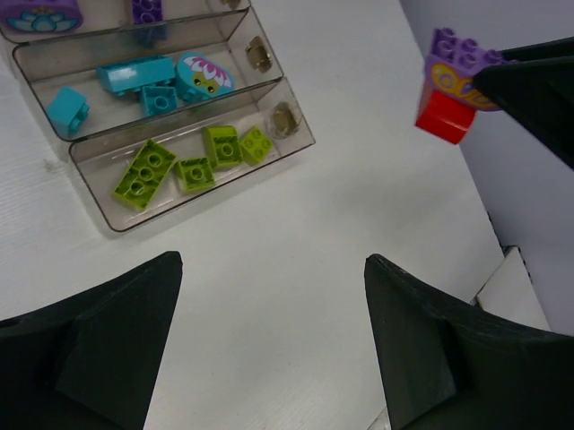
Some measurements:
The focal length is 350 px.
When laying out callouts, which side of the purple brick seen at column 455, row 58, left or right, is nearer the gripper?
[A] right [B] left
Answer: B
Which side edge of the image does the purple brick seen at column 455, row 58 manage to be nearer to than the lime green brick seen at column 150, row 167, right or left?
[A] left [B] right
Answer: B
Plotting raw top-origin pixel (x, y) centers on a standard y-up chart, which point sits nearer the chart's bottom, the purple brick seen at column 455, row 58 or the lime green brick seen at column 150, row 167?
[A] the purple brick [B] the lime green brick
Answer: A
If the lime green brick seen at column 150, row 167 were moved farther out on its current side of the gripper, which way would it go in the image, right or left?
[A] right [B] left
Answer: B
